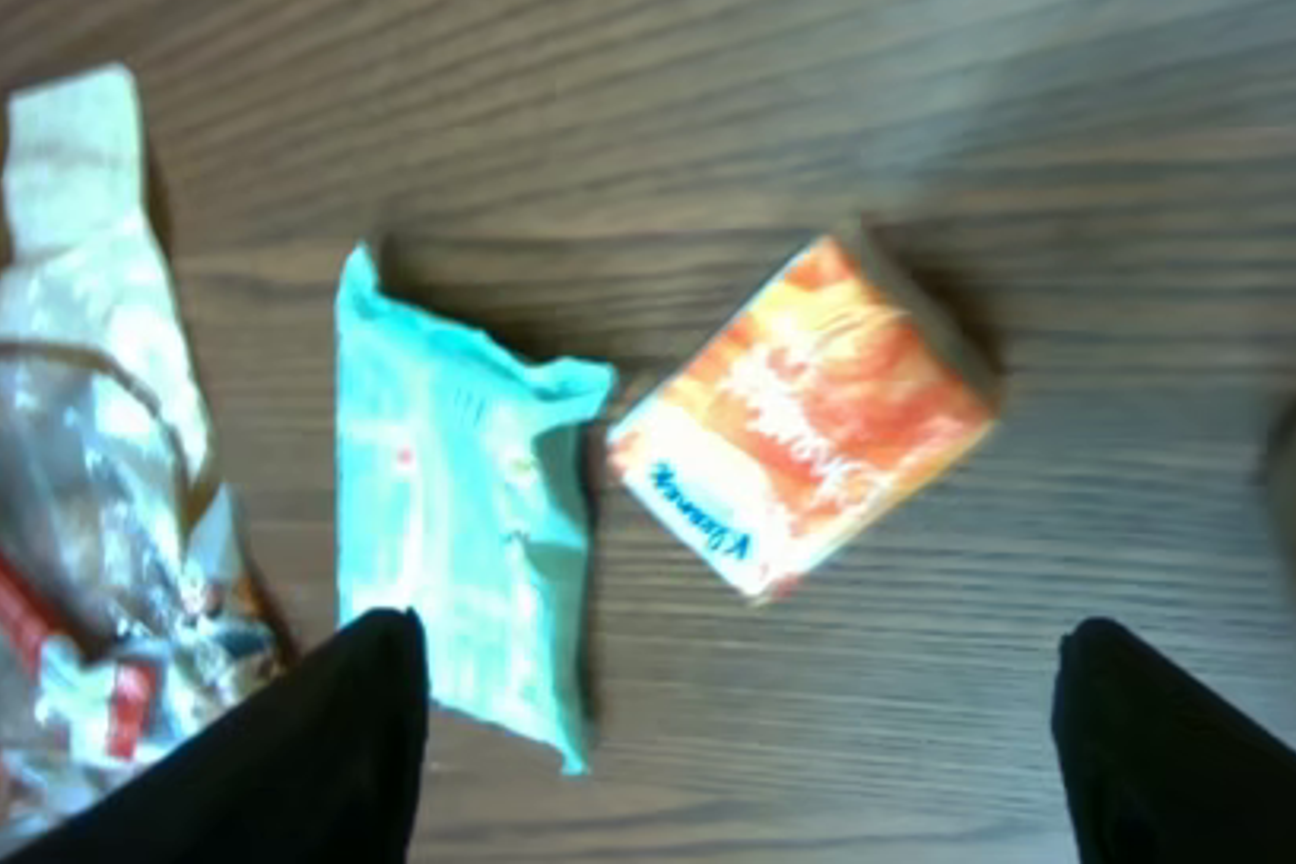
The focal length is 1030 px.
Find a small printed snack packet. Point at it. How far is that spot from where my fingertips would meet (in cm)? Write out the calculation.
Where the fingertips would meet: pixel (747, 667), depth ≈ 9.5 cm
Small printed snack packet: pixel (827, 405), depth ≈ 21.5 cm
Ahead = object depth - fingertip depth = 21.5 - 9.5 = 12.0 cm
Right of the fingertips ≈ 1.6 cm
Down from the fingertips ≈ -1.1 cm
Straight-line distance = sqrt(ahead^2 + right^2 + down^2) = sqrt(12.0^2 + 1.6^2 + (-1.1)^2) = 12.2 cm
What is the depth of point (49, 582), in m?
0.31
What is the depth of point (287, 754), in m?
0.07
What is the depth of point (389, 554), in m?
0.27
